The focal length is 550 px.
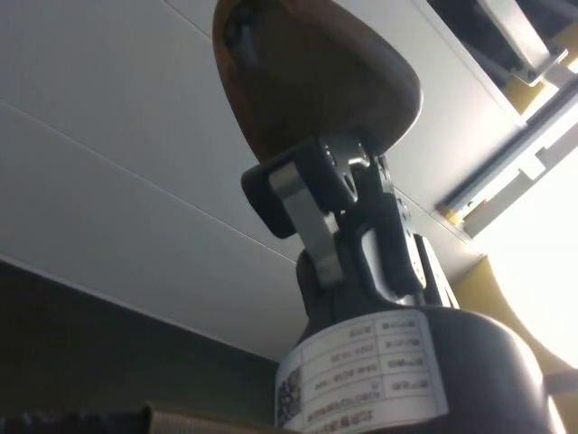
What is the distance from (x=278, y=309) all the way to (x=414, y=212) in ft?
2.029

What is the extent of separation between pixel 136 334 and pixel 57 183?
22.37 inches

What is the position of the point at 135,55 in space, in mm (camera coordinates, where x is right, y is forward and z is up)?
(-357, 1267, 392)

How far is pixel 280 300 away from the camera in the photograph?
2030mm

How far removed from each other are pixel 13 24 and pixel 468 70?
1.163 m

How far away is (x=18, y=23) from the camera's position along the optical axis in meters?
1.146

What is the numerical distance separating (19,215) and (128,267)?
0.352m

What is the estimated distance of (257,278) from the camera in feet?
6.263

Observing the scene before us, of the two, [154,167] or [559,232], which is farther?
[559,232]

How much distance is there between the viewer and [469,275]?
91.19 inches

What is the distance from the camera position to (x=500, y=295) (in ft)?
7.139

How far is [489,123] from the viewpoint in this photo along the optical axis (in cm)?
175.8

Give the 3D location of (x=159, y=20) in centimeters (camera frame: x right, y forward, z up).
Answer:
(-29.3, 123.2, 46.0)

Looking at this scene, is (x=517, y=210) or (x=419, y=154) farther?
(x=517, y=210)

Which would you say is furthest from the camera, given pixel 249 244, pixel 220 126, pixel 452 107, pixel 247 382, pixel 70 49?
pixel 247 382

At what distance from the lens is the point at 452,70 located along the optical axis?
61.19 inches

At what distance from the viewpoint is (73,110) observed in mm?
1306
